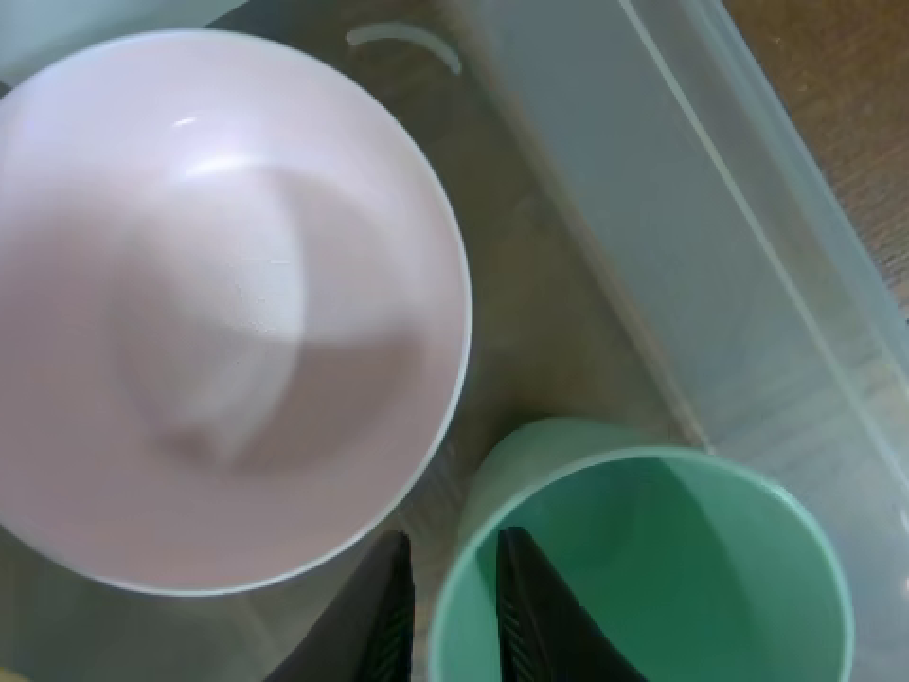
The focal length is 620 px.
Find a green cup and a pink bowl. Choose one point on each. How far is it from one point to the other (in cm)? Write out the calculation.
Green cup: pixel (629, 527), depth ≈ 18.7 cm
Pink bowl: pixel (190, 285), depth ≈ 18.5 cm
Offset across the image ≈ 15.2 cm
Depth offset = 18.7 - 18.5 = 0.2 cm
Straight-line distance = √(offset across the image² + depth offset²) = √(15.2² + 0.2²) = 15.2 cm
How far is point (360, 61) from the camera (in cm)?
20.2
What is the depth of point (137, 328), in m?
0.177
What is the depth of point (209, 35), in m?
0.129
